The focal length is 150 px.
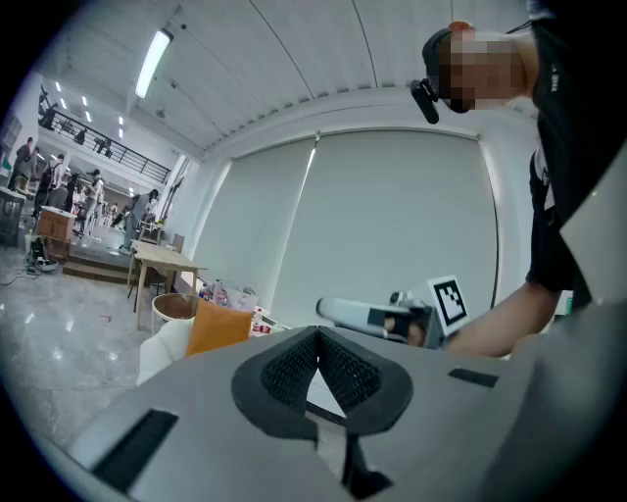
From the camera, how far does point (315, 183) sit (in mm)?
1371

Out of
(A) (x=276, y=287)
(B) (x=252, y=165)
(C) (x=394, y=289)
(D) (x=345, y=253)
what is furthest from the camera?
(B) (x=252, y=165)

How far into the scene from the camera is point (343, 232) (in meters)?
1.164

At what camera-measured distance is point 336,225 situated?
1199 mm

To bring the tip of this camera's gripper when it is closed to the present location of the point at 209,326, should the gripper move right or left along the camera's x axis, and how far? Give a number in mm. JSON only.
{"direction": "left", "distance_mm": 667}

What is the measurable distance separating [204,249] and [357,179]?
2334 mm

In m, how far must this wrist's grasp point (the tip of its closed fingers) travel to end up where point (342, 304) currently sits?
0.044

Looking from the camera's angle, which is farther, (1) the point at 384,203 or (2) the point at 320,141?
(2) the point at 320,141

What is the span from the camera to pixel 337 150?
1.352 meters

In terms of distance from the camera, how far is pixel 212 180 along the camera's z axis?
6.696ft

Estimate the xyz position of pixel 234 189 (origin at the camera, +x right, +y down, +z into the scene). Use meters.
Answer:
(-1.213, -0.940, 1.966)

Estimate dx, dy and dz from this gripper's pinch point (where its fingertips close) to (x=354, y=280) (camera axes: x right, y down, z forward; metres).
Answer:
(0.274, 0.157, 0.949)

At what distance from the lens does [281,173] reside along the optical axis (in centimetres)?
161.0

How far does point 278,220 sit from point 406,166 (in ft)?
4.228

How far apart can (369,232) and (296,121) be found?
1629mm

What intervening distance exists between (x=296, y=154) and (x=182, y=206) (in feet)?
8.959

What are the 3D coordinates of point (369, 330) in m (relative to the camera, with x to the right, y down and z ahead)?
(0.053, 0.077, 0.131)

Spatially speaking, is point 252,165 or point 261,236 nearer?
point 261,236

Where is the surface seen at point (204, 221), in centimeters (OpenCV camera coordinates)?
(-182.0, -51.2, 206.7)

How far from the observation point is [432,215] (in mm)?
907

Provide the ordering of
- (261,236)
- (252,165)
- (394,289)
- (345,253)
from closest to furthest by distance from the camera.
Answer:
(394,289) → (345,253) → (261,236) → (252,165)

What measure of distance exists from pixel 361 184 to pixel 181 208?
349.5 centimetres

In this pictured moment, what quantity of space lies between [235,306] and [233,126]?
270.1 cm

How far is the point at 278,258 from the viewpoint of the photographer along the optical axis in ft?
4.537

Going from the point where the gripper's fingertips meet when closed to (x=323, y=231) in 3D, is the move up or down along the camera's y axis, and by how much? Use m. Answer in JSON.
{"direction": "up", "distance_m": 0.226}

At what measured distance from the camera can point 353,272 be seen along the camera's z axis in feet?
3.524

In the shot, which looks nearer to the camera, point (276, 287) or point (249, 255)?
point (276, 287)
